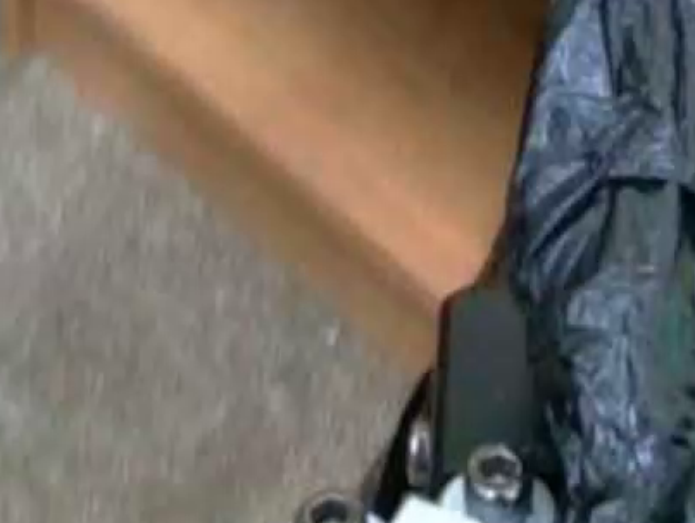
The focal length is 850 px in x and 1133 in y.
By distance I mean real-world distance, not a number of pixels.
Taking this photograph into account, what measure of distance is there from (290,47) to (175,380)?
0.15 m

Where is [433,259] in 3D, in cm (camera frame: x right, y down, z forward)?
(4.7, -0.1, 44.8)

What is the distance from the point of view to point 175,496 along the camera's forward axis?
1.397 ft

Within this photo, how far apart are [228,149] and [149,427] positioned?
122mm

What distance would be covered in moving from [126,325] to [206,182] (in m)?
0.08

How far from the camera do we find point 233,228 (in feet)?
1.68

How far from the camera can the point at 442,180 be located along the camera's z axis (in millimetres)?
475

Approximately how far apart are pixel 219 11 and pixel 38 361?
0.17 m

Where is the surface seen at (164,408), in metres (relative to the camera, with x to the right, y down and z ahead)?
(-0.091, 0.056, 0.448)

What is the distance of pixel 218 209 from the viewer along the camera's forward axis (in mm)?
514

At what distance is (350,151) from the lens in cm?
46.9

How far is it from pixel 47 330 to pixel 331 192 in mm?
152

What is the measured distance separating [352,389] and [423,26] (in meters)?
0.18

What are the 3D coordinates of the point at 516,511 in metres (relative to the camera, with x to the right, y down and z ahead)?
(0.019, 0.021, 0.091)

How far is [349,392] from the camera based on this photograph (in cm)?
47.2

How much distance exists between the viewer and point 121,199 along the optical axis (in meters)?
0.50

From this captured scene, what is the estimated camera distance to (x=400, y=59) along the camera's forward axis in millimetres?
512

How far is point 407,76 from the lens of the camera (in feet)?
1.66
